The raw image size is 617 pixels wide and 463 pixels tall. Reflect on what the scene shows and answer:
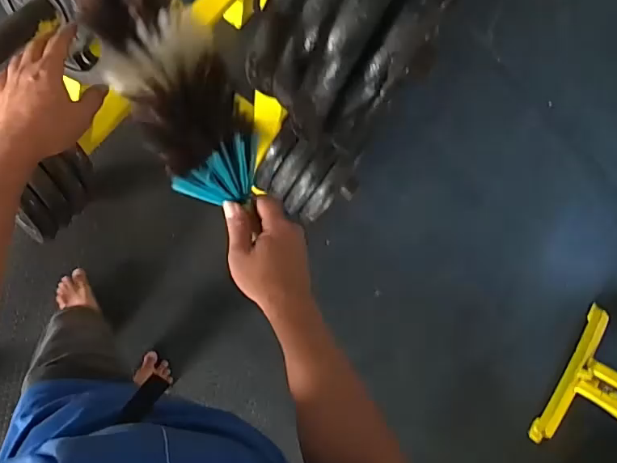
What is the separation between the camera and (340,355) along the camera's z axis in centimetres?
46.2

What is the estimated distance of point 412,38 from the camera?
49.3 cm

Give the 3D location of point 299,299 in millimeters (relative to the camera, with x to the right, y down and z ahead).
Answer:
(-6, 64, 472)

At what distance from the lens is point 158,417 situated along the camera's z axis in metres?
0.453

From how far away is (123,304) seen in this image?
122.9cm

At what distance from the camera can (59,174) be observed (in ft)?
2.711

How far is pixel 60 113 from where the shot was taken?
0.378 meters

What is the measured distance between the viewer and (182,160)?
0.454 metres

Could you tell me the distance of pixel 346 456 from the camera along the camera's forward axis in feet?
1.488

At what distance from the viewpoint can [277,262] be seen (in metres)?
0.461
